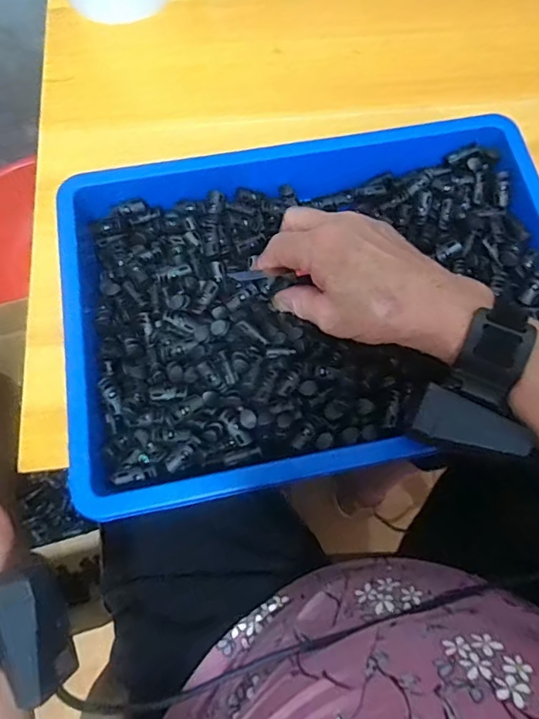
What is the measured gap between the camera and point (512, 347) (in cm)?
29.3

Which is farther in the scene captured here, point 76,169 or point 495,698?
point 76,169

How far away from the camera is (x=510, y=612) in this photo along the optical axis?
38.5 cm

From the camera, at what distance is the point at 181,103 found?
495mm

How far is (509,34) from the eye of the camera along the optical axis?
1.658 feet

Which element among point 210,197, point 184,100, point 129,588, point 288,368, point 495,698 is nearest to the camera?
point 495,698

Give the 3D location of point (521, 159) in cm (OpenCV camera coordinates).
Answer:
(20.1, -16.0, 38.9)

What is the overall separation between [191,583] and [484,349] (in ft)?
0.977

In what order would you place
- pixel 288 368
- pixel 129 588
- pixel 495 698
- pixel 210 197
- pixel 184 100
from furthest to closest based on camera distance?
pixel 184 100 → pixel 129 588 → pixel 210 197 → pixel 288 368 → pixel 495 698

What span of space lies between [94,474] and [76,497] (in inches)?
0.65

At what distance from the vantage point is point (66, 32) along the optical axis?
19.47 inches

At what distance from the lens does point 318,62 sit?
0.497 m

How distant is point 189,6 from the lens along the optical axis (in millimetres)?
512

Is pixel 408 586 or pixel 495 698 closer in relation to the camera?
pixel 495 698

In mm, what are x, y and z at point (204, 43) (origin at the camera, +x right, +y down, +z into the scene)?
(-68, -331, 505)

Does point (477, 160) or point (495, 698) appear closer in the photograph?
point (495, 698)

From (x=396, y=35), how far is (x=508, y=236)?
281 mm

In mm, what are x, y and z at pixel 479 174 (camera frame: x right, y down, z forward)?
(175, -156, 410)

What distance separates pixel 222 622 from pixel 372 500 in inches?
16.39

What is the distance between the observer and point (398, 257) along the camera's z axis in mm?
316

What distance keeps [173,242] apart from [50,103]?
213 millimetres

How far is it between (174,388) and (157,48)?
1.211 feet

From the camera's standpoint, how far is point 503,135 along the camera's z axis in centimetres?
39.4
